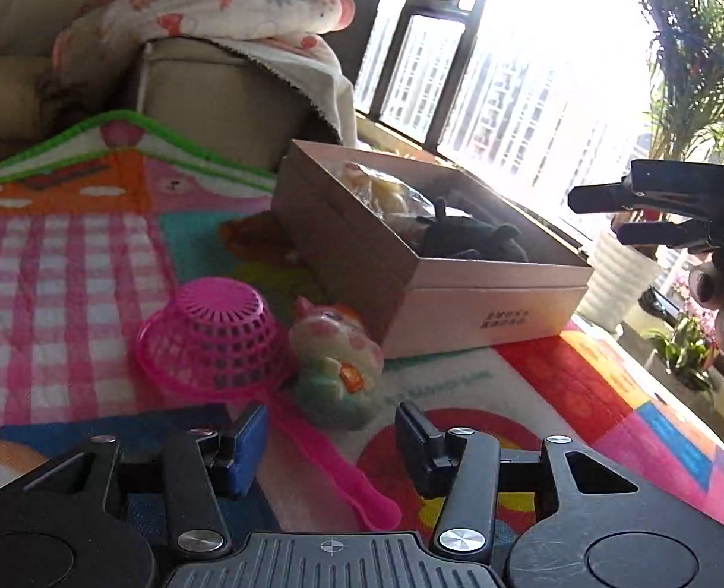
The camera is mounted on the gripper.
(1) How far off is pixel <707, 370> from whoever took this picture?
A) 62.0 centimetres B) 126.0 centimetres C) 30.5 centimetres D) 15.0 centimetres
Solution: B
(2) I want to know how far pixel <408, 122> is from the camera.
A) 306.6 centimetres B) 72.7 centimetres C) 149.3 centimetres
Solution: A
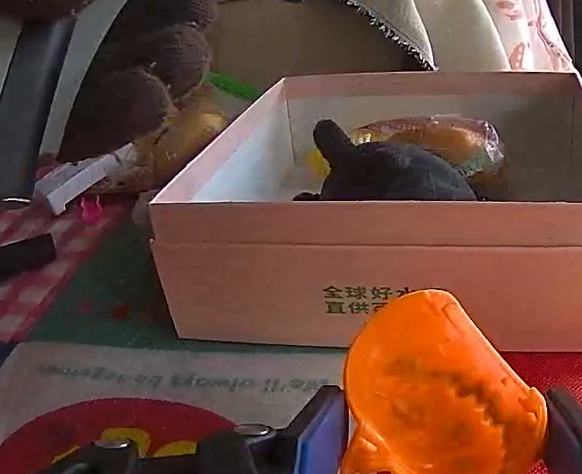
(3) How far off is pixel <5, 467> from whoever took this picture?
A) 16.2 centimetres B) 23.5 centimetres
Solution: B
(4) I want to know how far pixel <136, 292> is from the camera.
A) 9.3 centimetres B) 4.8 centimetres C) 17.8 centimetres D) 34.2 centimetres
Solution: D
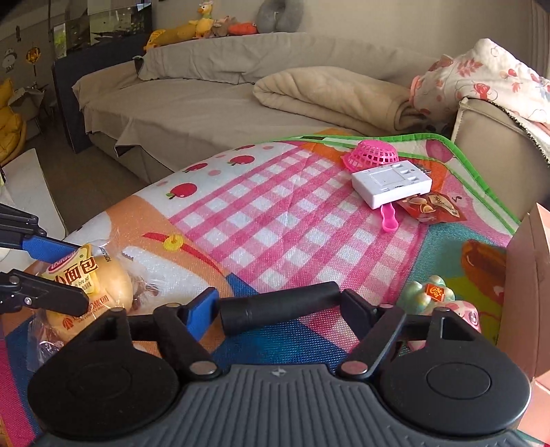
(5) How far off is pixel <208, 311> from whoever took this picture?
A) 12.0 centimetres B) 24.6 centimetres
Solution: A
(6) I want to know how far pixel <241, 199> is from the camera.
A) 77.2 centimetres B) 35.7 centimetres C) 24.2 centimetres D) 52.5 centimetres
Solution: C
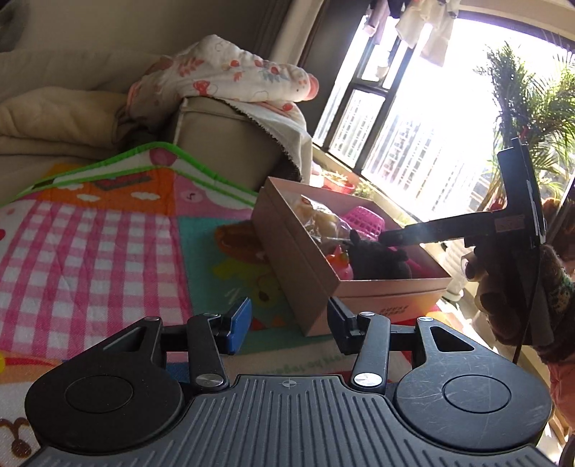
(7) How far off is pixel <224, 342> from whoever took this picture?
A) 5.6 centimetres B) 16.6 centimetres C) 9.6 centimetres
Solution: C
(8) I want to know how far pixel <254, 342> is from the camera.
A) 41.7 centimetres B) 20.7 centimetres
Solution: B
